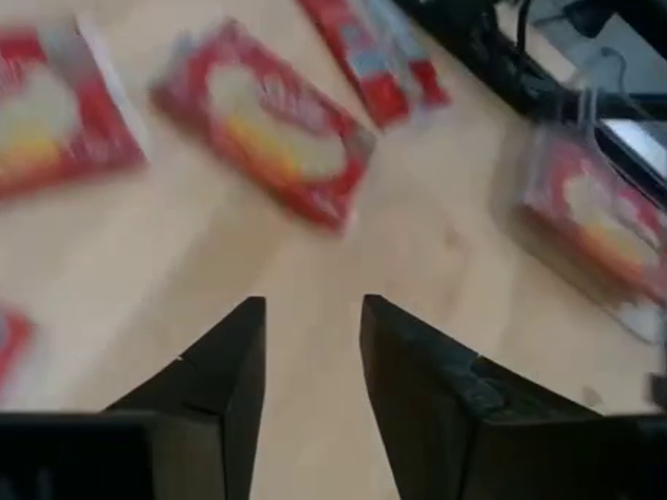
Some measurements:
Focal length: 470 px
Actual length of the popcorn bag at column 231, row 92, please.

approximately 0.157 m

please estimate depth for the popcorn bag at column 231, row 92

approximately 0.334 m

